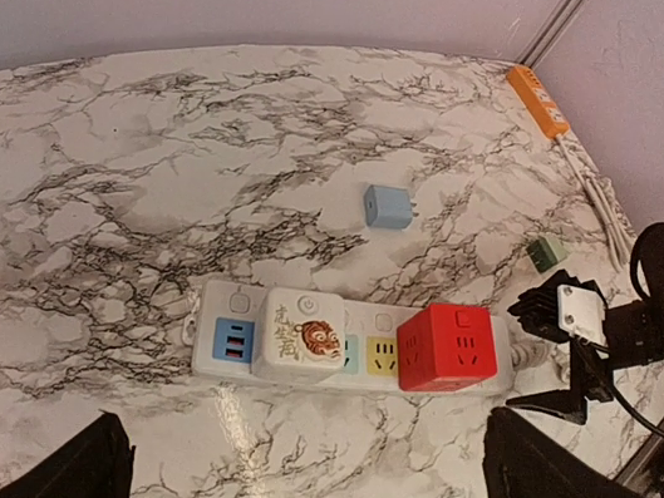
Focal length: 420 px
Which direction should a lid resting on the power strip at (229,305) be shifted in the image to cover the red socket block at (447,349) instead, right or left?

Right.

If the power strip were pushed a little toward the left edge of the frame, would it get farther from the centre?

Yes.

Does the right half of the photo contain less or more of the red socket block at (447,349) than the left half?

More.

